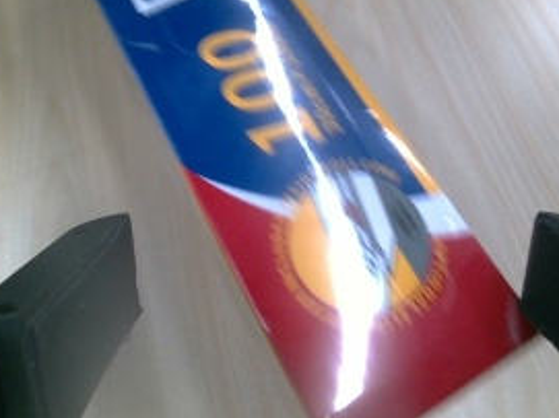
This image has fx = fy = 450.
Depth of the spot at (271, 9) from the viewer, in inches?
5.6 inches
Depth of the spot at (331, 17) from the viewer, in inches?
11.0 inches
Depth of the spot at (267, 99) from the viewer, in inches?
5.1 inches
Depth of the spot at (87, 118) from the viewer, in inches?
9.8 inches
Depth of the spot at (283, 270) from the viewer, in inches?
4.5 inches
Depth of the spot at (271, 89) from the viewer, in inches?
5.2 inches
How far are the spot at (283, 270) and the spot at (271, 9) from each other, in inches?
3.3 inches
